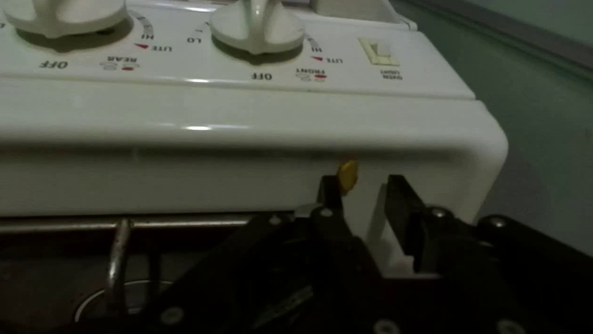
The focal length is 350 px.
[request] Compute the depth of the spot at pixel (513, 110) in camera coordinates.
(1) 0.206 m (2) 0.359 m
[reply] 1
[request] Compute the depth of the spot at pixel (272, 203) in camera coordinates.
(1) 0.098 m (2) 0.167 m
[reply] 2
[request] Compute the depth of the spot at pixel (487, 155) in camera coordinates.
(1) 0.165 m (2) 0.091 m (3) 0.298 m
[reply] 1
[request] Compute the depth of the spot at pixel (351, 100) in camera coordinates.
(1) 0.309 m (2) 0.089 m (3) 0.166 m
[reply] 3
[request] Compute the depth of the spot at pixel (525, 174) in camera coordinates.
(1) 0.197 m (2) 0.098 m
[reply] 1
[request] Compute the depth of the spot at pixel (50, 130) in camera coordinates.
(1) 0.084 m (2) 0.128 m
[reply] 2
